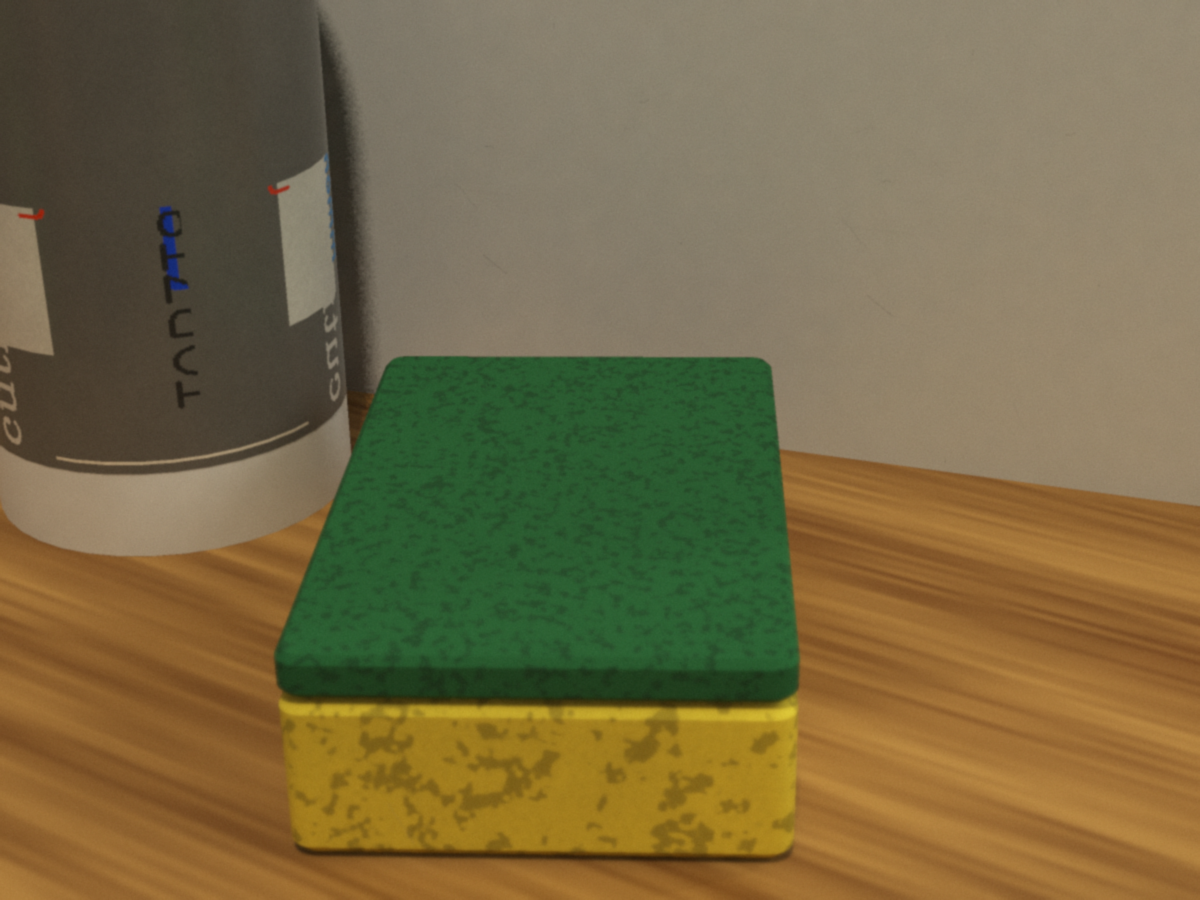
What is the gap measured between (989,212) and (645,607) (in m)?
0.117

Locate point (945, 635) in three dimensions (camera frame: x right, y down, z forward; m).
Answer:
(0.052, 0.028, 0.287)

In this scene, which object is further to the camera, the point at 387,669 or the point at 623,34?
the point at 623,34

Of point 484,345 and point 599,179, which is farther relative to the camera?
point 484,345

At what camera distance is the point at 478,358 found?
0.313m

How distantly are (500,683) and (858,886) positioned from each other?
0.167 ft

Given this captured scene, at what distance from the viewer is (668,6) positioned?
0.322 meters

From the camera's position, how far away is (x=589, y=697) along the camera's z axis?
0.744 feet

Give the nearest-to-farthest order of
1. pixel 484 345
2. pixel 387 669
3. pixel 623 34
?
pixel 387 669 → pixel 623 34 → pixel 484 345

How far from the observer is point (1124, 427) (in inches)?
12.76

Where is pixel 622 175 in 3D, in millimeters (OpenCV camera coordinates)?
(4, -49, 338)

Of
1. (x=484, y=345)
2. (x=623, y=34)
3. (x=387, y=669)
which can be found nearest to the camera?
(x=387, y=669)

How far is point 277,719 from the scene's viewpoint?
0.881ft

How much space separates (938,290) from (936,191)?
0.058ft

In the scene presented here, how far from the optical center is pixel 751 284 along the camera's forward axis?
33.8 cm

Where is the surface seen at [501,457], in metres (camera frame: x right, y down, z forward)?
(-0.014, 0.001, 0.277)

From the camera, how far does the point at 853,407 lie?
0.340 m

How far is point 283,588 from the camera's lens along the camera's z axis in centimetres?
30.3

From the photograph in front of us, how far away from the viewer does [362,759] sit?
0.232m

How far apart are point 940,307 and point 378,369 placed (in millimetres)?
112

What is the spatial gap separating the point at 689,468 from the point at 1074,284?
0.086 m

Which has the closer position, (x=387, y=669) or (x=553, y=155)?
(x=387, y=669)

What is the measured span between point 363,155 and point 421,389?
0.237 feet
